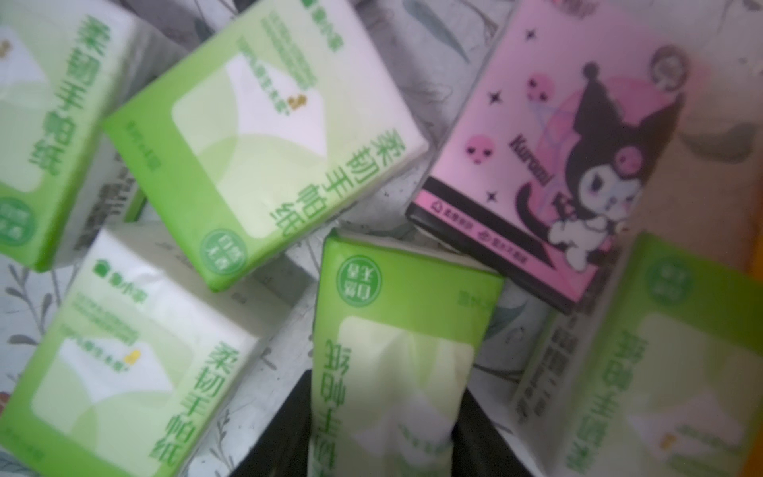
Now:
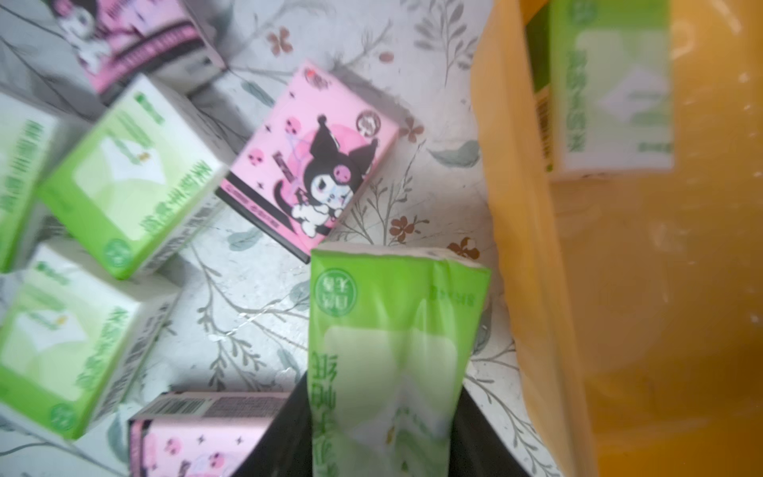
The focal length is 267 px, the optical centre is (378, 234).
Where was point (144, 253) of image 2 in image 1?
[262, 258]
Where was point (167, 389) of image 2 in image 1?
[255, 442]
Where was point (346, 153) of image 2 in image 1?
[635, 124]
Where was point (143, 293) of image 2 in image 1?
[256, 321]
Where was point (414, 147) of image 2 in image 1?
hidden
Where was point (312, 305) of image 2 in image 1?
moved
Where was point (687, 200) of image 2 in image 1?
out of view
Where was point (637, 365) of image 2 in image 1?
out of view
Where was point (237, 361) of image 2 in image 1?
hidden
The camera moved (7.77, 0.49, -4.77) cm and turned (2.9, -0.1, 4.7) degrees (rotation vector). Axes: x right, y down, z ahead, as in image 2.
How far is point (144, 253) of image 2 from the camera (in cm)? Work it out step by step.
Match in image 1: (262, 258)
Lens distortion: small
Corrected for the turn = (262, 258) rotated by (-2.9, 0.1, -4.7) degrees = (265, 281)
Parallax in x = 265 − 144 = 121 px
Pixels from centre = 265 − 378 = -113 px
Depth = (focal length × move right − pixels from centre × move ahead) ÷ parallax = (267 × 7.77 − (-113) × (-4.77)) ÷ 121 = (2074.59 − 539.01) ÷ 121 = 1535.58 ÷ 121 = 12.7 cm
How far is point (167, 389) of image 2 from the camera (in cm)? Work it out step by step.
Match in image 1: (255, 442)
Lens distortion: small, but non-square pixels can throw off triangulation
Estimated depth ≈ 15.0 cm
